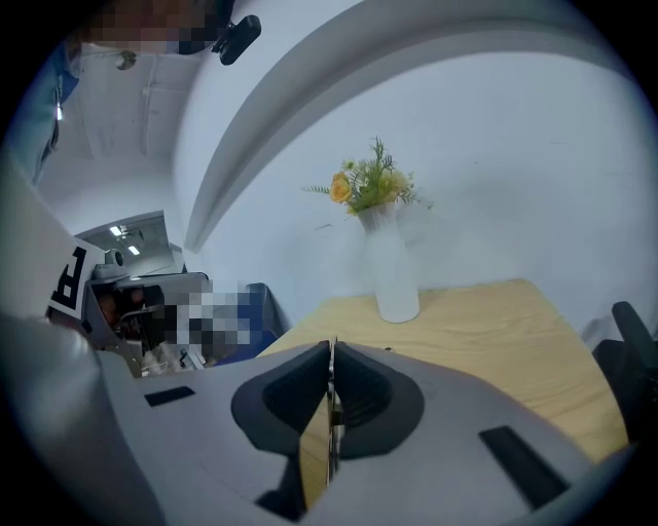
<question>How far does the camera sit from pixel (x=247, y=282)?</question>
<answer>Approximately 40.9 inches</answer>
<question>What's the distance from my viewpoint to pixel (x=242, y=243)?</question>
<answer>Approximately 37.0 inches</answer>
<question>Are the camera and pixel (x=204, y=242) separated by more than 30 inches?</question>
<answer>Yes</answer>
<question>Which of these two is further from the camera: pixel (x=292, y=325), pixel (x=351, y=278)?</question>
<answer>Pixel (x=292, y=325)</answer>
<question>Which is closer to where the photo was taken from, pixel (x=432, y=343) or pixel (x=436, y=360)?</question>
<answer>Pixel (x=436, y=360)</answer>
